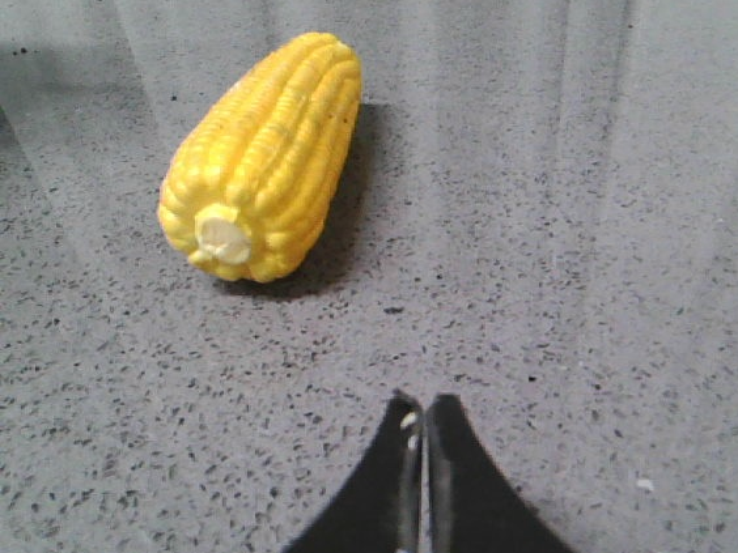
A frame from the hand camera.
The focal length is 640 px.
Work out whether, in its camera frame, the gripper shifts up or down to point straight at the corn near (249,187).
up

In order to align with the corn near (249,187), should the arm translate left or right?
left

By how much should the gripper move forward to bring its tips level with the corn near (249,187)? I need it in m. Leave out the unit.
0.085

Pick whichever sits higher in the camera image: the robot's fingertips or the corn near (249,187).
the corn near (249,187)

